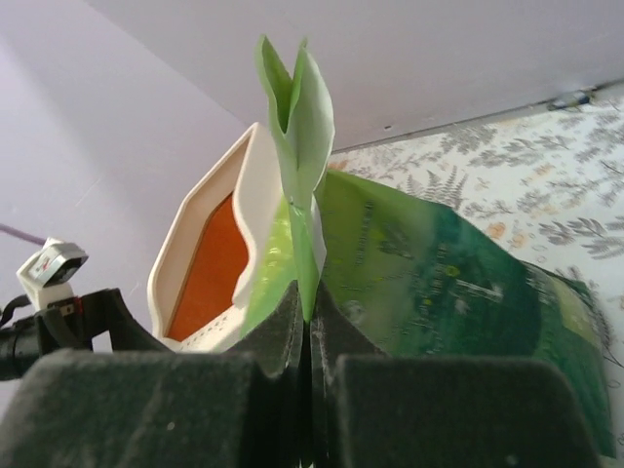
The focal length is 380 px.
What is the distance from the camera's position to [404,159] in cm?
54.7

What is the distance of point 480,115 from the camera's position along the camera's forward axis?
482 mm

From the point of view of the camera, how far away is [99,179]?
2.642 feet

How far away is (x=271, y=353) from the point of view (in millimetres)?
79

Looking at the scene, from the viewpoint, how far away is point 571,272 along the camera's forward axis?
28.1 centimetres

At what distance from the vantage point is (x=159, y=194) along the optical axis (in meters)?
0.86

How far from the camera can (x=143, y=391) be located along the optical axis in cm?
3.2

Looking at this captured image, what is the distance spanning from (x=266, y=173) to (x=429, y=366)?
0.52 meters

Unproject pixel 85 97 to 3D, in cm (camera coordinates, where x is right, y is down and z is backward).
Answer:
(-46.7, -29.1, -78.0)

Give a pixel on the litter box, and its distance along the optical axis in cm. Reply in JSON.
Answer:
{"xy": [210, 263], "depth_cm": 70.5}

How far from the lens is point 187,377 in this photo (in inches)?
1.30

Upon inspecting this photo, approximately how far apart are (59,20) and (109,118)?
0.20 metres

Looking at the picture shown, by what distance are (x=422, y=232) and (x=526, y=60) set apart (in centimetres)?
30.6

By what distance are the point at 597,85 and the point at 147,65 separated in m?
0.82

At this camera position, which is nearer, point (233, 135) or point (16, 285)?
point (16, 285)

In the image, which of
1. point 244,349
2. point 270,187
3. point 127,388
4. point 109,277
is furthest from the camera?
point 109,277

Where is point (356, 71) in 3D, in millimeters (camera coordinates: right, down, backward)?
(63, -237, -543)

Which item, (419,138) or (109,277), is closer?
(419,138)
